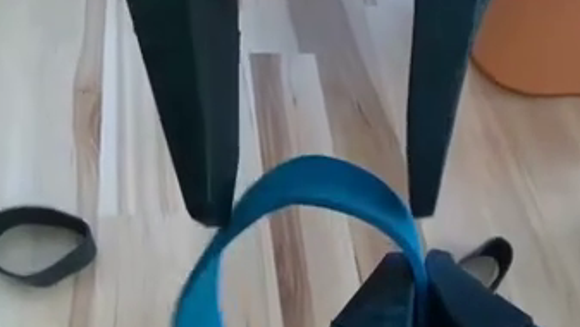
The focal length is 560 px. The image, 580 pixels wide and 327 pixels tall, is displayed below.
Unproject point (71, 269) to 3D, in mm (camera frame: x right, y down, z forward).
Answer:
(-103, 51, 282)

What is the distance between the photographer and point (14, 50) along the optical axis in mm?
354

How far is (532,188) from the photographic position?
13.56 inches

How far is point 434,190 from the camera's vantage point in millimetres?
92

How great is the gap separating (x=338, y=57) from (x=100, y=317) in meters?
0.219

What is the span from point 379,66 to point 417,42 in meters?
0.298

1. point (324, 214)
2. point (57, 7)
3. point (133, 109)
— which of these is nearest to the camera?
point (324, 214)

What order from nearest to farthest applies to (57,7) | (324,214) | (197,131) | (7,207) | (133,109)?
(197,131) < (7,207) < (324,214) < (133,109) < (57,7)

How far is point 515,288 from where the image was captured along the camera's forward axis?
306 millimetres

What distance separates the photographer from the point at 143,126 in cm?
33.6

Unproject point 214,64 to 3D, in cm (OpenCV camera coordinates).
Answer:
(-1.4, -1.9, 10.9)

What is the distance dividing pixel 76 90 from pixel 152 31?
10.33 inches

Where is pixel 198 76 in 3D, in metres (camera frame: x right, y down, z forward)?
(-0.015, -0.015, 0.100)

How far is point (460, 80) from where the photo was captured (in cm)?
9.2

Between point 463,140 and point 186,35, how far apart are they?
0.954ft

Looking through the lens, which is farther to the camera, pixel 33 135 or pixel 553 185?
pixel 553 185

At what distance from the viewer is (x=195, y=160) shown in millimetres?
98

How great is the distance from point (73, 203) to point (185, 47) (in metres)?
0.229

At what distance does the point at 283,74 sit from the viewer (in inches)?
14.57

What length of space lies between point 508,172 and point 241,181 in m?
0.170

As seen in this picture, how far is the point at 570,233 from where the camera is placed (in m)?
0.330

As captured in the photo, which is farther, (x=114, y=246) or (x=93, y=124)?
(x=93, y=124)

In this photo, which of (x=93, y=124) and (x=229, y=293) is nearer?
(x=229, y=293)
